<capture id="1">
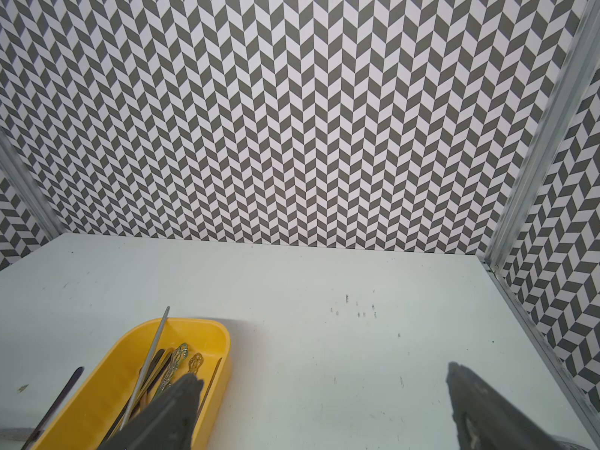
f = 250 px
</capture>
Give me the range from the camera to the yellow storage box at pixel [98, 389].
about 32.9 cm

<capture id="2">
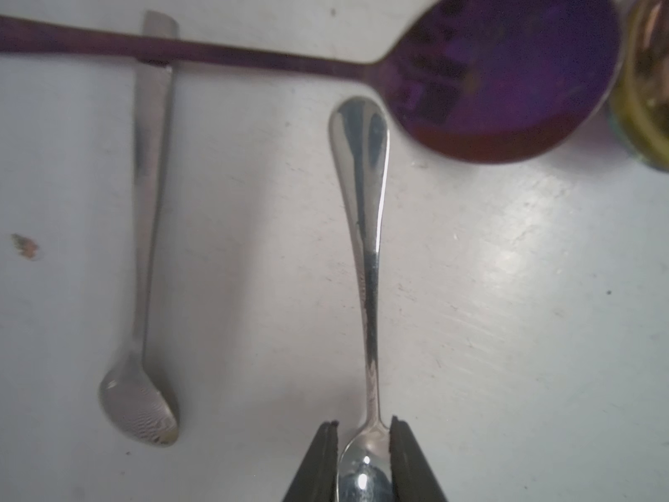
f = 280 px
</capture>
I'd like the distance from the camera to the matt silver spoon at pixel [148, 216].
about 11.1 cm

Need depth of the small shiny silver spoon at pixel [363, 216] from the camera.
about 9.8 cm

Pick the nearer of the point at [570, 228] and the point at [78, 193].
the point at [570, 228]

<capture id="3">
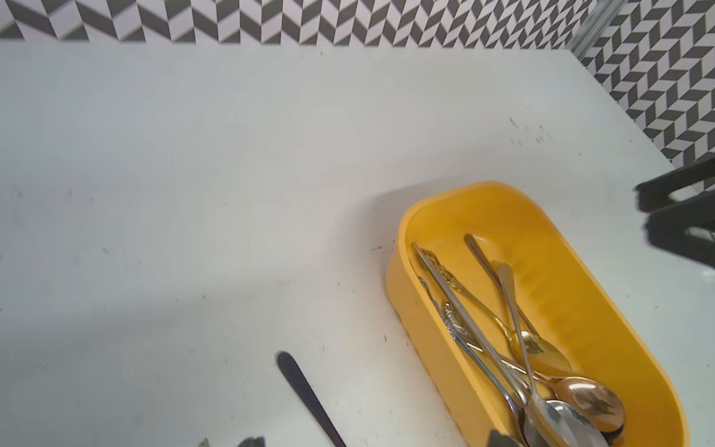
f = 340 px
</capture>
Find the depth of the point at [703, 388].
about 34.5 cm

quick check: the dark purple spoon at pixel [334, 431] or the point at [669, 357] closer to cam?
the dark purple spoon at pixel [334, 431]

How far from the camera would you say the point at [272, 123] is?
about 38.6 cm

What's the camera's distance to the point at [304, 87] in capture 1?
about 48.8 cm

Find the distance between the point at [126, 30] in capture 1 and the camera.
about 47.9 cm

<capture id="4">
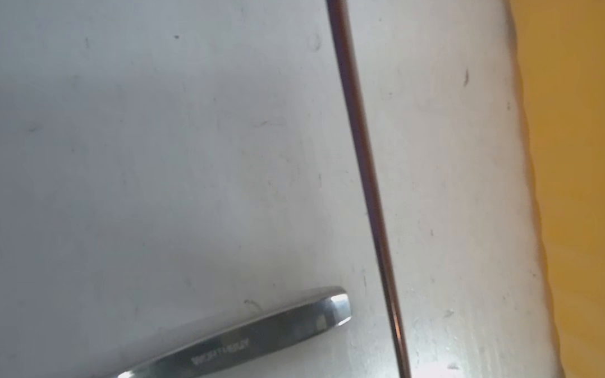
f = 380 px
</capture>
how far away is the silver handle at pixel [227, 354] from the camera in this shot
about 11.8 cm

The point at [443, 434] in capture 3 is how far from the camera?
about 24.6 cm

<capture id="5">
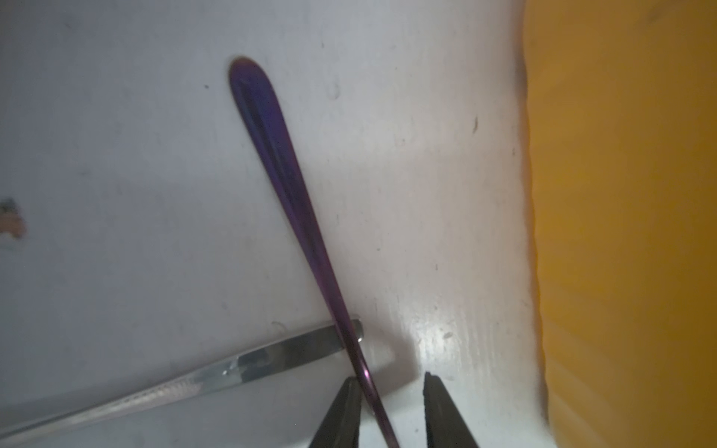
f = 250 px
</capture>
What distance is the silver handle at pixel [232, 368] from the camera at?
about 8.6 cm

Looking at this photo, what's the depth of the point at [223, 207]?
about 8.2 cm

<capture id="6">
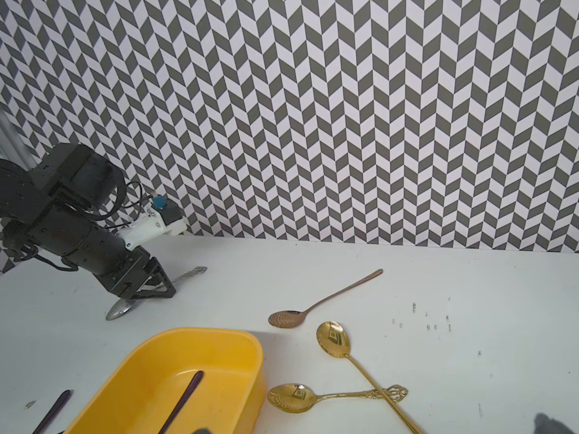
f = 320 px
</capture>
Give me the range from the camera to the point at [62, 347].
about 51.8 cm

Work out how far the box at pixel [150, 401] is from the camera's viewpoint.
about 41.0 cm

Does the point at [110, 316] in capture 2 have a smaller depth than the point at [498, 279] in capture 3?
yes

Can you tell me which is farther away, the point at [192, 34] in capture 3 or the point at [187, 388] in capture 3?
the point at [192, 34] in capture 3

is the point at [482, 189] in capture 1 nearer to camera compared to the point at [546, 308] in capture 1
no

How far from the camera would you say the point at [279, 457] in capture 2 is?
about 13.3 cm

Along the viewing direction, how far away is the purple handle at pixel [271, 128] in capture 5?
about 8.0 cm

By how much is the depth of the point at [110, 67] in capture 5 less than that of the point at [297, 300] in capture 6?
44.6 cm

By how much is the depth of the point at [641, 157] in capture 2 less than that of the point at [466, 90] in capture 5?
2.6 cm

